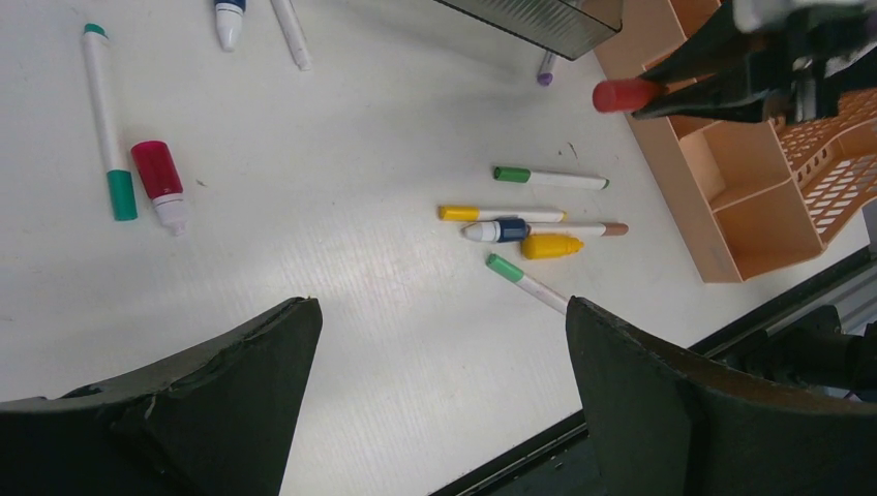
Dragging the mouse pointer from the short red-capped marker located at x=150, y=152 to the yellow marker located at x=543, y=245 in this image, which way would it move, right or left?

right

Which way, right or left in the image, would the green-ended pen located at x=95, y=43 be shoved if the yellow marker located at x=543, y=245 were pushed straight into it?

left

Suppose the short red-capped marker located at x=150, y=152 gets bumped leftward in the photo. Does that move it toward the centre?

no

